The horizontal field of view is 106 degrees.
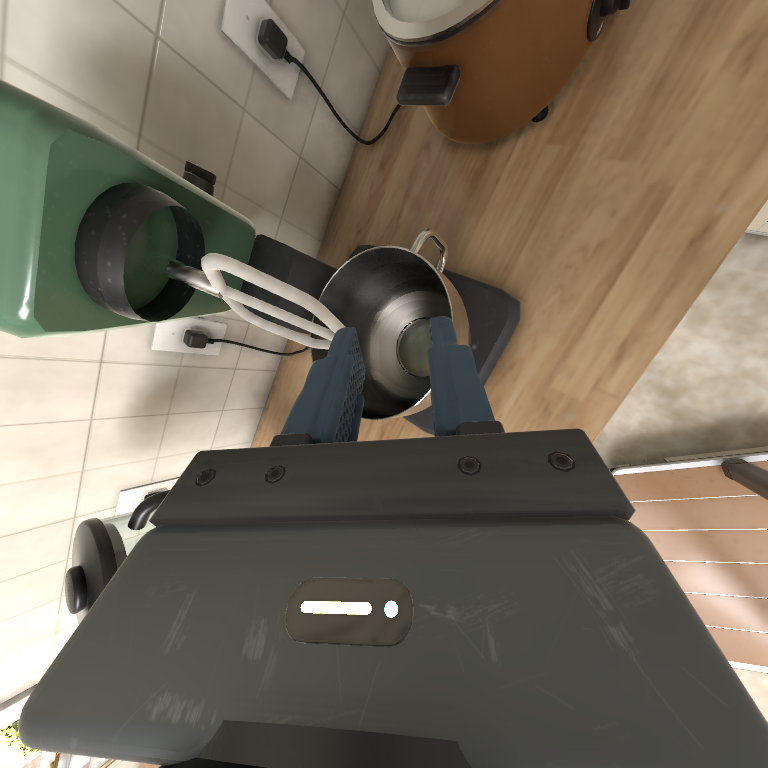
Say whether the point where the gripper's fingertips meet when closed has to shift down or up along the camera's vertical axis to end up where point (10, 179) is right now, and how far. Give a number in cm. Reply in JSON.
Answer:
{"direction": "up", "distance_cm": 7.4}

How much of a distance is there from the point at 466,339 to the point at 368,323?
190 millimetres

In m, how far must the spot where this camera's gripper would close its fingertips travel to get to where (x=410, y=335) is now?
0.33

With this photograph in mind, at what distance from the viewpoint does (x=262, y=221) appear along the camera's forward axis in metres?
0.53

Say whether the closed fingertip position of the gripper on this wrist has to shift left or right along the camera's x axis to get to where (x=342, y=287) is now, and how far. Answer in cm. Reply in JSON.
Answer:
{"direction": "left", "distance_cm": 6.2}

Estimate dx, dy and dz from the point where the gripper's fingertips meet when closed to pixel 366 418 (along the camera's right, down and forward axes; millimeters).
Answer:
(-26, 60, 186)

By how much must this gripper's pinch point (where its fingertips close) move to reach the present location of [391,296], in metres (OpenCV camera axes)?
(0.005, -0.114, 0.289)

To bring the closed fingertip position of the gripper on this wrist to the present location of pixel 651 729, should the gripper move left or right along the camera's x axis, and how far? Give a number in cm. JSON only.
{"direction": "right", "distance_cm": 2.2}

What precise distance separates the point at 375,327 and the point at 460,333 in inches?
7.72

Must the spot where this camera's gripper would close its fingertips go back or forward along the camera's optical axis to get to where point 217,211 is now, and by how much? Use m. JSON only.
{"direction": "forward", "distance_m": 0.126}

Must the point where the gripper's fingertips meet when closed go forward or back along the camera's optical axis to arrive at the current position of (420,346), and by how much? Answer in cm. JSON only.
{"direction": "forward", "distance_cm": 30.8}

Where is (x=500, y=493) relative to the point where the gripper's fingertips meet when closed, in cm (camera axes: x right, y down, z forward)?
(1.6, 4.1, -9.8)

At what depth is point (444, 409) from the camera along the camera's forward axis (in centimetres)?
8.9

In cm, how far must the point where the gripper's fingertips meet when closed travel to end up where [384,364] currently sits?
31.9

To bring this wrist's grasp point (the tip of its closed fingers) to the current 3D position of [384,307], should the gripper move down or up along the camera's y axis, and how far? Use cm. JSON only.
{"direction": "up", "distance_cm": 10.0}

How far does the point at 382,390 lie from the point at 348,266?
185 mm

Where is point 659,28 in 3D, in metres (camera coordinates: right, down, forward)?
(0.327, -0.421, 0.343)

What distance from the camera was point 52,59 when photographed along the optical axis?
0.993 ft

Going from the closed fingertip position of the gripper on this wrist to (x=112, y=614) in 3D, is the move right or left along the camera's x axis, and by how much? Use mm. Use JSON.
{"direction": "left", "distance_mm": 51}

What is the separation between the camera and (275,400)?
2.400ft
